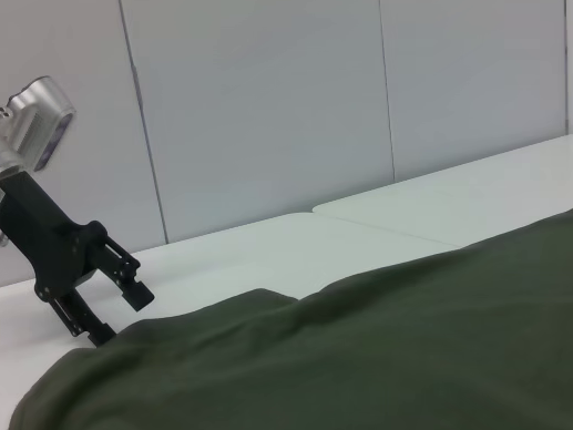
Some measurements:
distance from camera to point column 541, row 197 (centimeters)	86
the grey panelled wall seen at column 270, row 101 depth value (centimeters)	95
point column 192, row 149 → the grey panelled wall seen at column 270, row 101 length (centimeters)	13
sensor-to-point column 357, row 49 distance (centimeters)	101
camera-to-point column 376, row 367 distance (centimeters)	45
point column 305, row 3 depth estimate (centimeters)	95
depth of point column 192, row 149 (centimeters)	90
